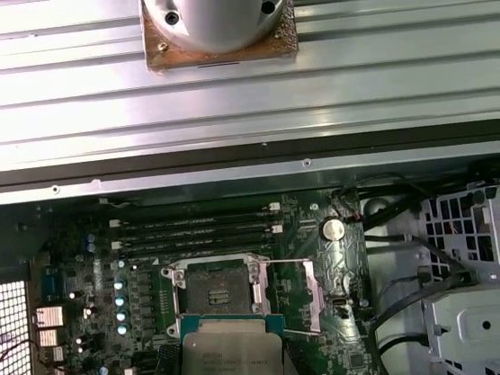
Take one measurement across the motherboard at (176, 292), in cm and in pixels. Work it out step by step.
Real span ≈ 30.3 cm
Edge pixels: (42, 291), (370, 294)
Apparent span = √((370 - 42)² + (294 - 291)²) = 328 px
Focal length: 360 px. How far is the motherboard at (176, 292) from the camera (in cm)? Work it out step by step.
Distance = focal length × real span / apparent span = 360 × 30.3 / 328 = 33.3 cm
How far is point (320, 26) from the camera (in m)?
0.372
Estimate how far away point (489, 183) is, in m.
0.267
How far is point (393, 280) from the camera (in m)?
0.346
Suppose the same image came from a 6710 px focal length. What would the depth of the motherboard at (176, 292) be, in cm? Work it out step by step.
Distance = focal length × real span / apparent span = 6710 × 30.3 / 328 = 619.9 cm
